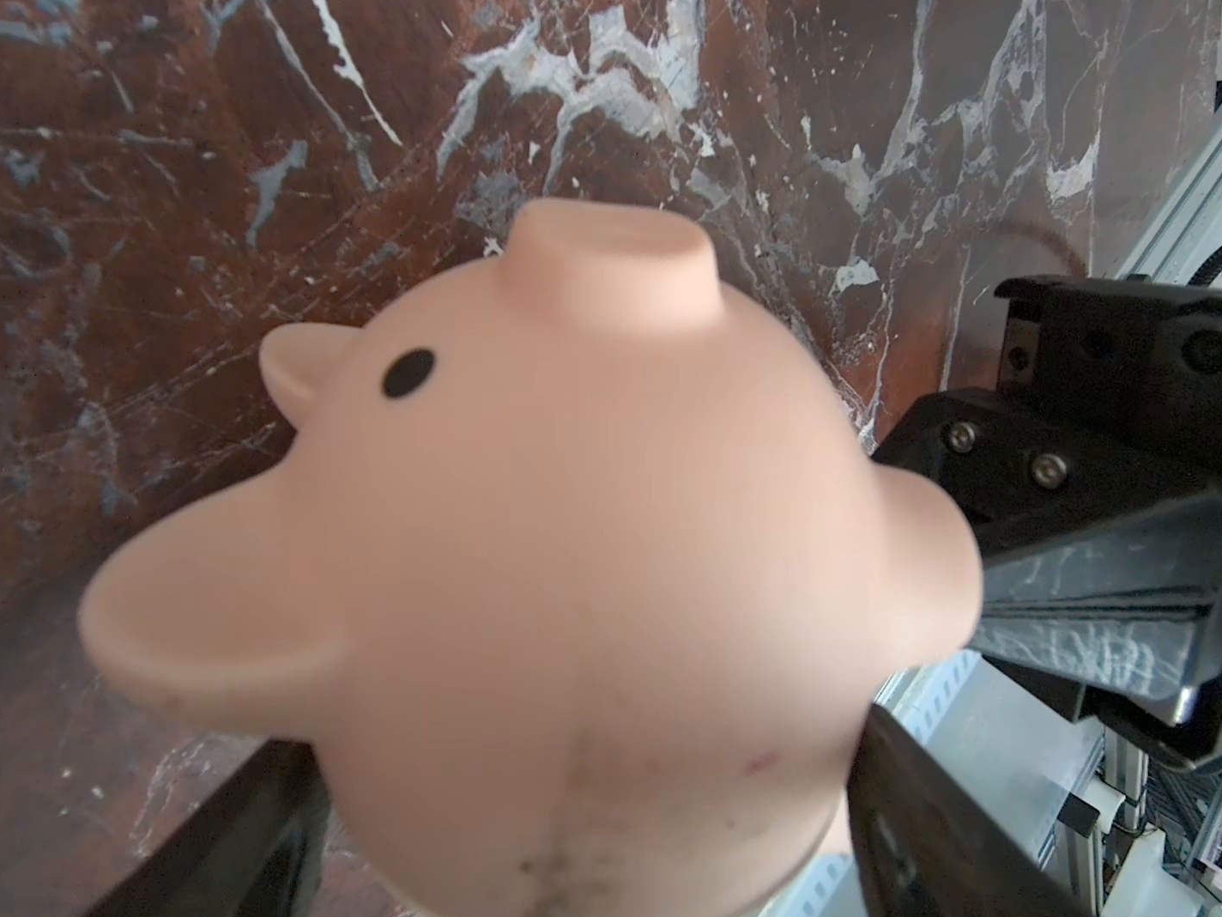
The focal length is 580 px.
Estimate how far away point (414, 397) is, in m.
0.07
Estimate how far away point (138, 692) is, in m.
0.06
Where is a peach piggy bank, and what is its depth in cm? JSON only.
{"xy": [571, 581], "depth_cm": 6.1}
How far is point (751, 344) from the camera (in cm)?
7.6
